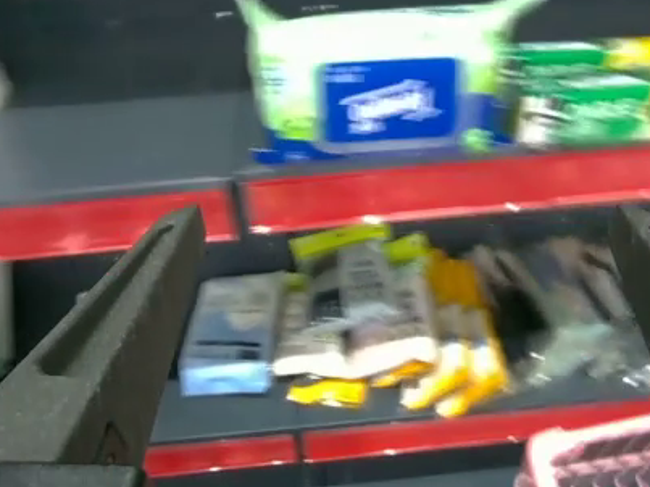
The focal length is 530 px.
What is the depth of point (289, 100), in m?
0.375
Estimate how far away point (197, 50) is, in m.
0.604
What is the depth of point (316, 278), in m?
0.801
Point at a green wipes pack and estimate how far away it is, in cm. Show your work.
Location: (376, 81)
Edges: (388, 11), (389, 153)
Size in pixels = sqrt((389 - 388)^2 + (153 - 11)^2) = 142 px
Physical size: about 10.2 cm
Depth = focal length * physical size / size in pixels = 530 * 10.2 / 142 = 38.1 cm
